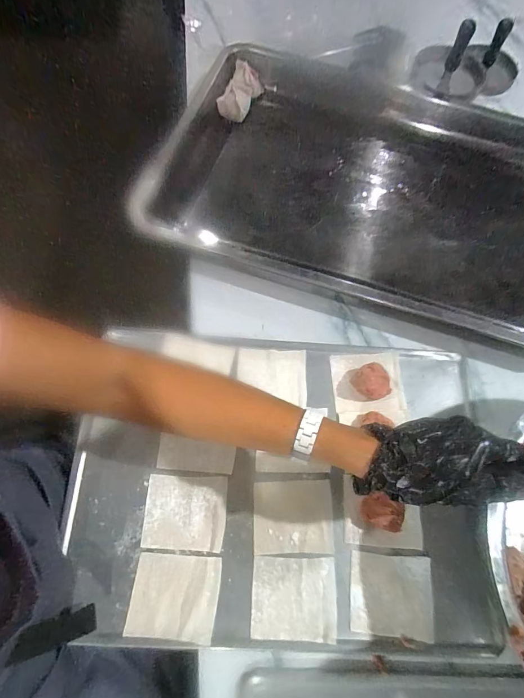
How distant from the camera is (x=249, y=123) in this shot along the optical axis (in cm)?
62.1

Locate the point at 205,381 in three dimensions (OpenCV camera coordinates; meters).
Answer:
(-0.044, 0.029, 0.281)

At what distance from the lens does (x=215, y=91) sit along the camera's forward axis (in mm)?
599

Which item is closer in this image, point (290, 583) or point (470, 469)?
point (470, 469)

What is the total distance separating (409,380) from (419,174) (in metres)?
0.352

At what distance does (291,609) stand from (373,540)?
0.363ft

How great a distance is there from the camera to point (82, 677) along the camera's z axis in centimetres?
31.8

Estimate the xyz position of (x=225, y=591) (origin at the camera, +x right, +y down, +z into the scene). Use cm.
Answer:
(-3.7, 24.7, 33.2)

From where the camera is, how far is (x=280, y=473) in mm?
387

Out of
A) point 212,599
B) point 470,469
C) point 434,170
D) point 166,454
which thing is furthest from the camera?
point 434,170

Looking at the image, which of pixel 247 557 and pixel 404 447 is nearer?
pixel 404 447

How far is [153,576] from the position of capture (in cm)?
33.8

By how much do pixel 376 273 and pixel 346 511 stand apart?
0.314 m

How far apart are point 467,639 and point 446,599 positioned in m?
0.038

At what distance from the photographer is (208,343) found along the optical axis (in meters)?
0.459

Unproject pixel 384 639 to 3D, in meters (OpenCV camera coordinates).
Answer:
(0.122, 0.290, 0.314)

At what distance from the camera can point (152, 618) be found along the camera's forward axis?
0.318 m

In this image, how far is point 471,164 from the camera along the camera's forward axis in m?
0.602

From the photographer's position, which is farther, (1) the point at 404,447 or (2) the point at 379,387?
(2) the point at 379,387

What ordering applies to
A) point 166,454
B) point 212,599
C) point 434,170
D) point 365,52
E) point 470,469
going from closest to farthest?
1. point 470,469
2. point 212,599
3. point 166,454
4. point 434,170
5. point 365,52

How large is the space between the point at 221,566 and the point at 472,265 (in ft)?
1.661

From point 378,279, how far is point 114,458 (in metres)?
0.402

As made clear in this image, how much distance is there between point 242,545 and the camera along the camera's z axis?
35.2 cm
